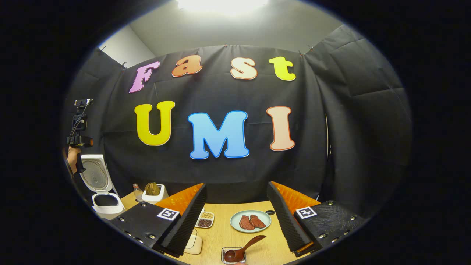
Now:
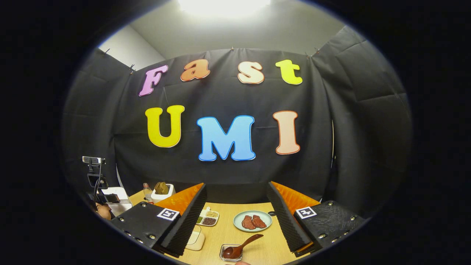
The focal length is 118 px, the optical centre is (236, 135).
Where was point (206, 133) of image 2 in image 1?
[197, 129]
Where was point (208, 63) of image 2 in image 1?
[201, 59]
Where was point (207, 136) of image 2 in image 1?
[198, 133]
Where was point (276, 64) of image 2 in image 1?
[270, 60]
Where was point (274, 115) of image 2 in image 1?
[268, 110]
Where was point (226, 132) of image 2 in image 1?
[218, 128]
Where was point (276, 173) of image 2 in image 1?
[272, 170]
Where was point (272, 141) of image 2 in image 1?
[266, 137]
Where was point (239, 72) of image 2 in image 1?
[232, 67]
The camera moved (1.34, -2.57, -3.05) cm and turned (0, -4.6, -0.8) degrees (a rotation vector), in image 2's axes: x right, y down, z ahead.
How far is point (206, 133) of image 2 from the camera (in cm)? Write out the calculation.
Same point in image 1: (197, 129)
Lens distortion: small
Without the rotation = (197, 129) rotated by (0, 4.6, 0.8) degrees = (207, 129)
Parallax in y = 129 - 133 = -4 px, too small to triangulate
Depth ~ 72.4 cm
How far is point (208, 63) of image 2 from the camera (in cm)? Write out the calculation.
Same point in image 1: (201, 59)
Lens distortion: too large to triangulate
Depth ~ 75.5 cm
